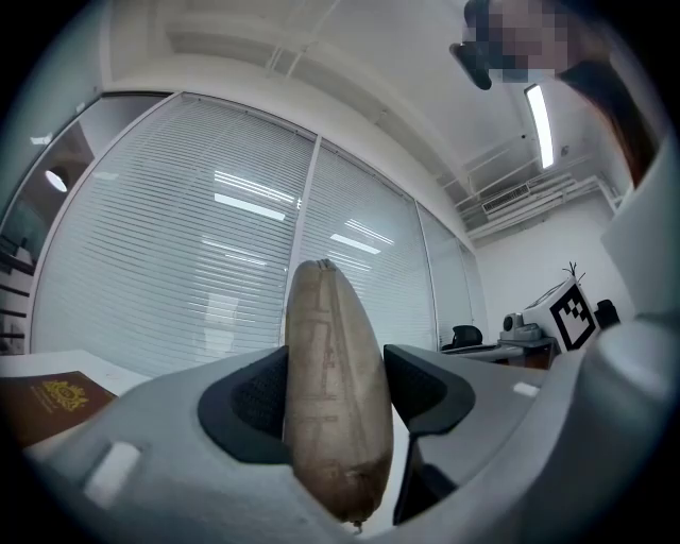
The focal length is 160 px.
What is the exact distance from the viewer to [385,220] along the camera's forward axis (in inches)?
43.00

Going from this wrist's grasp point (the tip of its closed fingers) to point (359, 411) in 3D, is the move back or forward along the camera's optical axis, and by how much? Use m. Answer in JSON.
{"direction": "back", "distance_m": 0.046}

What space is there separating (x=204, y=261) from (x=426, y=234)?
5.417 ft

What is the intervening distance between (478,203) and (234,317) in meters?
4.058

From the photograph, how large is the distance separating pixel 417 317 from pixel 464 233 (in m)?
2.623

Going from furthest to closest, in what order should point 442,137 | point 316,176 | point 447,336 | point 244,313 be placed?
point 442,137, point 447,336, point 316,176, point 244,313

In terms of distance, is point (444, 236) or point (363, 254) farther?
point (444, 236)

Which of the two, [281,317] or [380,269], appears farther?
[380,269]

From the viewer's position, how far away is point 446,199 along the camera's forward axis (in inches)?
97.34

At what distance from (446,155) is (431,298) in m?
2.281

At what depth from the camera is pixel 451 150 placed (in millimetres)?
1766

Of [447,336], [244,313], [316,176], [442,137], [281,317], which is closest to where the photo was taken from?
[244,313]

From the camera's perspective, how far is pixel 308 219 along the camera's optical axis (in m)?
0.737

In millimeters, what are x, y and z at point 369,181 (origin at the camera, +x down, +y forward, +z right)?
(-702, 1158, 232)

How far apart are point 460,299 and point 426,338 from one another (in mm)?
928

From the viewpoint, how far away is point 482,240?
2690 mm

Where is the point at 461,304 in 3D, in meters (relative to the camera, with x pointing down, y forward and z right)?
(0.380, 1.516, 1.353)

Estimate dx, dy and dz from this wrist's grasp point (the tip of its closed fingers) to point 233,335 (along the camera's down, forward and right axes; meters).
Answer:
(0.159, 0.337, -0.355)

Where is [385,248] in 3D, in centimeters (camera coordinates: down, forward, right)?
(-14.2, 99.6, 28.9)

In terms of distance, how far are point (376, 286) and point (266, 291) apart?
0.561m

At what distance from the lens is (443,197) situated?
234.4cm

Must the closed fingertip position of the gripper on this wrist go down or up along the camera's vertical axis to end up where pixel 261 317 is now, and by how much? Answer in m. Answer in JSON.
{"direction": "down", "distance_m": 0.110}

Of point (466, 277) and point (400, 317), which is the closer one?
point (400, 317)

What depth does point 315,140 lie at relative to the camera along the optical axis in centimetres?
93.1

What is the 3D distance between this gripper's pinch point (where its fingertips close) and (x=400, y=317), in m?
0.888

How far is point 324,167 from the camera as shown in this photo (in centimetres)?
92.1

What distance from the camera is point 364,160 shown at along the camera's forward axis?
1.148 metres
